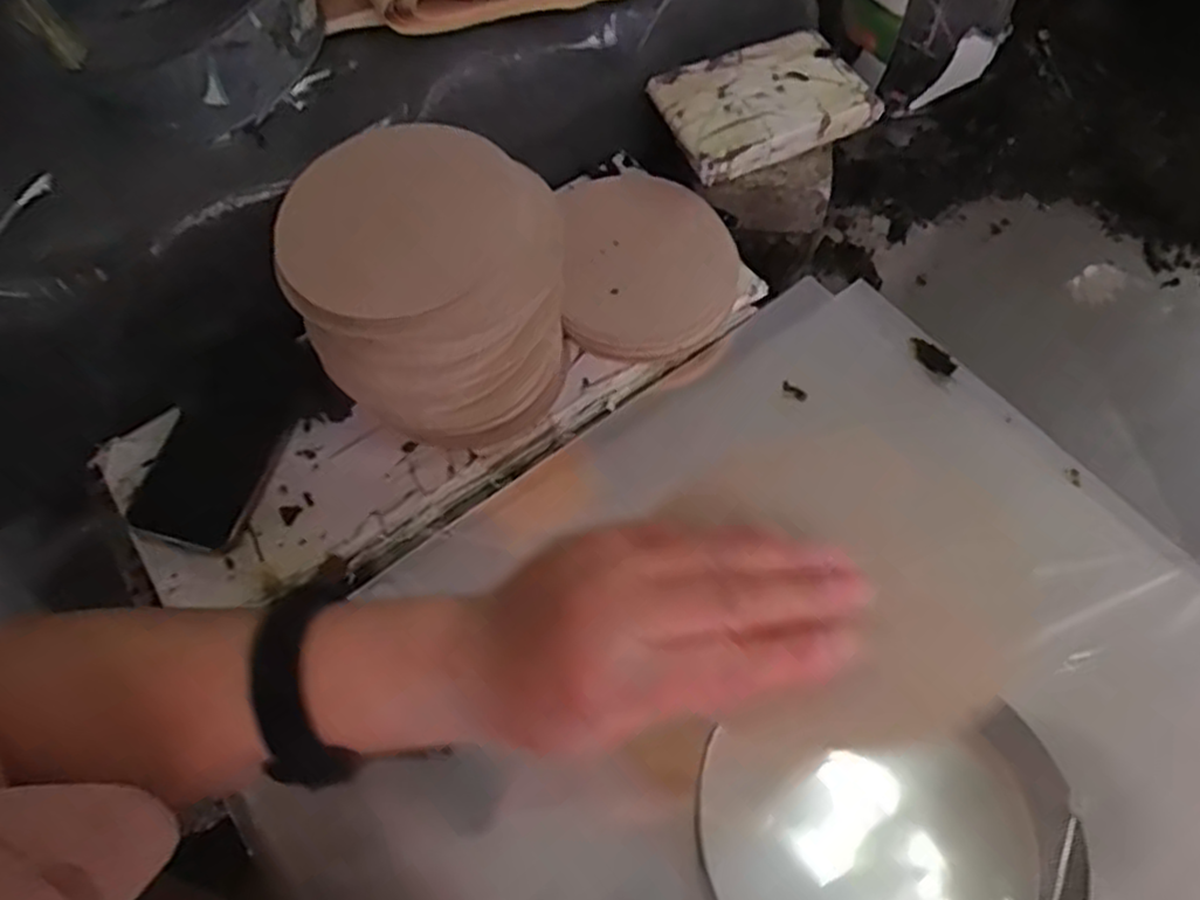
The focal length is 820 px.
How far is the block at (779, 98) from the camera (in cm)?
61.5
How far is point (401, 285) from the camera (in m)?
0.450
